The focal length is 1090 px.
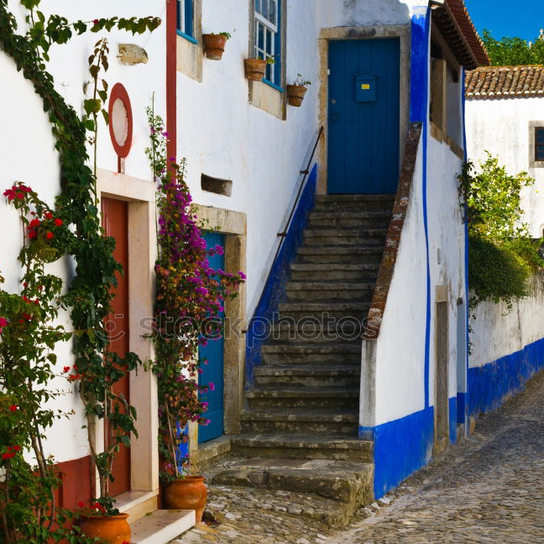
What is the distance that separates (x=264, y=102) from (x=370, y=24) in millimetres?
2619

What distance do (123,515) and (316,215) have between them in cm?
675

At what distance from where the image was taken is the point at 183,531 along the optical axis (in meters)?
7.55

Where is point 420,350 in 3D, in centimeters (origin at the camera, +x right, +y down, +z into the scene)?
(168, 89, 1235)

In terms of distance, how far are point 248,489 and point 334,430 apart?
1.47m

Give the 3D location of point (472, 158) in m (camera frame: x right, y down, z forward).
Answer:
(5.85, -3.32, 32.23)

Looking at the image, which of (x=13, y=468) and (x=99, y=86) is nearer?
(x=13, y=468)

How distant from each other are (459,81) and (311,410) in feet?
25.0

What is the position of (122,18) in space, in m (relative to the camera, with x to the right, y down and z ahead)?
(-0.98, -1.66, 7.20)

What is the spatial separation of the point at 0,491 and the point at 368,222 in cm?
772

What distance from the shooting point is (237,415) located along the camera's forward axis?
10638 mm

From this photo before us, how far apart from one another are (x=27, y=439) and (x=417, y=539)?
139 inches

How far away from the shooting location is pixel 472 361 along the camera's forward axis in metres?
17.2

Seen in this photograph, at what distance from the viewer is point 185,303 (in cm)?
791

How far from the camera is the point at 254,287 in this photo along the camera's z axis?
11101 millimetres

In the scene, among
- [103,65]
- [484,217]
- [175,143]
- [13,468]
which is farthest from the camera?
[484,217]

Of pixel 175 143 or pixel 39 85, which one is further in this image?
pixel 175 143

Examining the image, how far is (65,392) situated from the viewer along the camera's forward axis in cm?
650

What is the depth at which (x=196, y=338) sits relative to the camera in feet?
27.2

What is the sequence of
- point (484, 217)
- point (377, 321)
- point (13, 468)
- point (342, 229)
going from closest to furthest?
point (13, 468) < point (377, 321) < point (342, 229) < point (484, 217)

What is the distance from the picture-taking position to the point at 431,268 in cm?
1311

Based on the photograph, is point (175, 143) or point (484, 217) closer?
point (175, 143)

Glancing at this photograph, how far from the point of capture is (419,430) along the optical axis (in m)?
12.2
